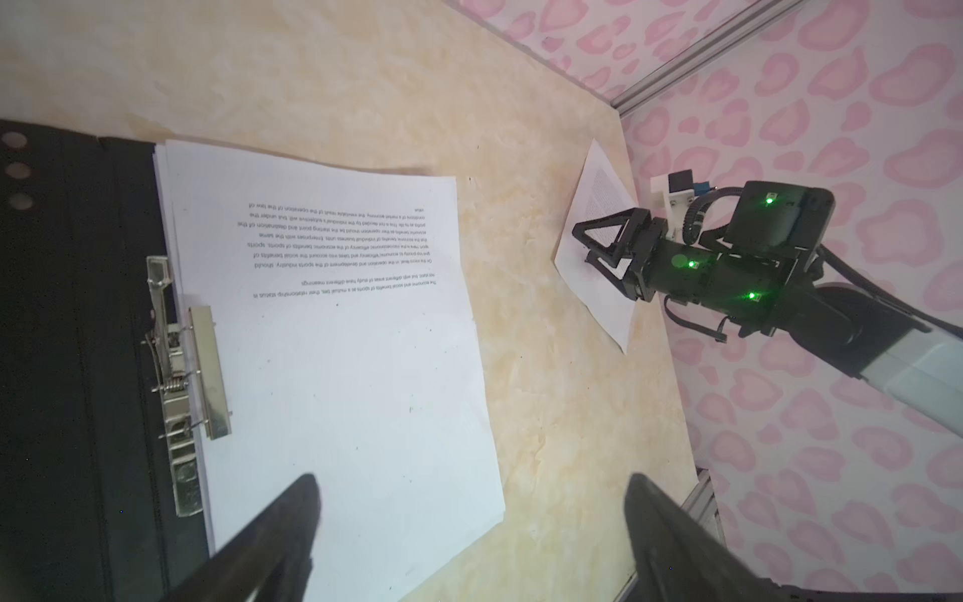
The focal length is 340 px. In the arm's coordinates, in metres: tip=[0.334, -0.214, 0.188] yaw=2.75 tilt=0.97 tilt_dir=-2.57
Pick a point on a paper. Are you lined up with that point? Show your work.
Paper: at (316, 254)
Spot straight below the gripper: (296, 442)
Gap right in the image ≈ -0.002 m
Gap up in the image ≈ 0.126 m
Image right, in the arm's axes = (cos(yaw), sin(yaw)) = (cos(2.75), sin(2.75)) = (-0.924, 0.382)
Image up, in the arm's axes = (-sin(yaw), cos(yaw)) = (-0.382, -0.924)
Move = gap right * image right + gap up * image up = -0.002 * (-0.924, 0.382) + 0.126 * (-0.382, -0.924) = (-0.046, -0.117) m
Goal = tip + move = (0.334, -0.214) + (-0.046, -0.117) = (0.288, -0.331) m
Distance to move = sqrt((-0.046)^2 + (-0.117)^2) = 0.126 m
Lined up (within 0.02 m)? 0.126 >= 0.02, so no
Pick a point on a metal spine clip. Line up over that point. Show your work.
Metal spine clip: at (162, 339)
Spot straight below the gripper: (296, 442)
Gap right in the image ≈ -0.078 m
Gap up in the image ≈ 0.057 m
Image right, in the arm's axes = (cos(yaw), sin(yaw)) = (cos(2.75), sin(2.75)) = (-0.924, 0.382)
Image up, in the arm's axes = (-sin(yaw), cos(yaw)) = (-0.382, -0.924)
Move = gap right * image right + gap up * image up = -0.078 * (-0.924, 0.382) + 0.057 * (-0.382, -0.924) = (0.050, -0.082) m
Goal = tip + move = (0.334, -0.214) + (0.050, -0.082) = (0.384, -0.296) m
Distance to move = sqrt(0.050^2 + (-0.082)^2) = 0.096 m
Lined up before moving (within 0.02 m)? 0.096 >= 0.02, so no
